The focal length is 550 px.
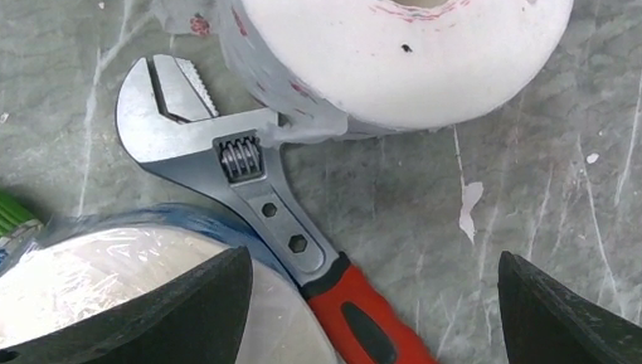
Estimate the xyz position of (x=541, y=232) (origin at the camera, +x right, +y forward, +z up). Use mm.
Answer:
(126, 296, -29)

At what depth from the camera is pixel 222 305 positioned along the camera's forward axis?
0.13 m

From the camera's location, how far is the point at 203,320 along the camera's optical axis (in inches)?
4.49

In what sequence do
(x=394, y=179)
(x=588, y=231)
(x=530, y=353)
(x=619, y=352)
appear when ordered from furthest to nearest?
(x=588, y=231) > (x=394, y=179) > (x=530, y=353) > (x=619, y=352)

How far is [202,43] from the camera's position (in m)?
0.26

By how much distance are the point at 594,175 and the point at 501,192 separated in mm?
62

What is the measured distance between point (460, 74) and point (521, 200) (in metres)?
0.15

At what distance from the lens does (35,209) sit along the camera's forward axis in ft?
0.82

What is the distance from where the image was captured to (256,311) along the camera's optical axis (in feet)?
0.54

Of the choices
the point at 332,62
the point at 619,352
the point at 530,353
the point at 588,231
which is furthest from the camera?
the point at 588,231

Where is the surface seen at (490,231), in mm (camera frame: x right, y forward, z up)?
(94, 290, -27)

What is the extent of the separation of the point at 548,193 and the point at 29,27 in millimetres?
265

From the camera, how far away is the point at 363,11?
0.512ft

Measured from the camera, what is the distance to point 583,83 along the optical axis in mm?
298

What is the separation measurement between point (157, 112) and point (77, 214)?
0.06 metres

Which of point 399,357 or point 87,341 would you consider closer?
point 87,341

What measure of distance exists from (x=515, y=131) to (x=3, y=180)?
246 mm

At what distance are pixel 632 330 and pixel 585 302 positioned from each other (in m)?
0.01

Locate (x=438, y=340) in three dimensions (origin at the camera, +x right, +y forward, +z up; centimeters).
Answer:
(6.4, 28.6, -8.6)

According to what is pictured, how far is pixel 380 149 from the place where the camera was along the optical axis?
0.28 m

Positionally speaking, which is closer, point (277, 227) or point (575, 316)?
point (575, 316)

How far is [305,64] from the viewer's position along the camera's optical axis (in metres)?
0.15

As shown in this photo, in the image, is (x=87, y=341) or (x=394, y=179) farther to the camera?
(x=394, y=179)
